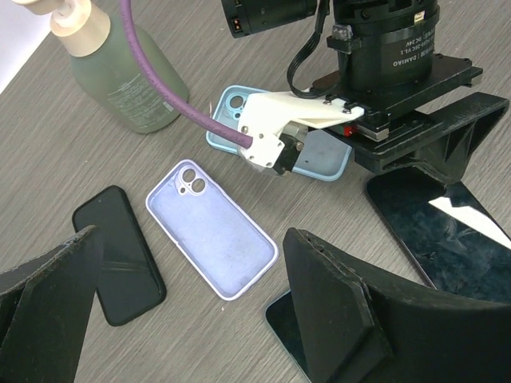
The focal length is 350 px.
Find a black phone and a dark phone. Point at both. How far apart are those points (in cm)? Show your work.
Black phone: pixel (131, 285), depth ≈ 37.1 cm
Dark phone: pixel (472, 263), depth ≈ 27.5 cm
Offset across the image ≈ 29.8 cm
Depth offset = 37.1 - 27.5 = 9.6 cm
Distance = sqrt(offset across the image^2 + depth offset^2) = sqrt(29.8^2 + 9.6^2) = 31.3 cm
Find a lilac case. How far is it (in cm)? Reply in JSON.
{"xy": [225, 245], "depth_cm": 35.4}
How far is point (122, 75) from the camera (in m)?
0.323
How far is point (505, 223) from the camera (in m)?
0.283
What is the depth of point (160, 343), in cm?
35.3
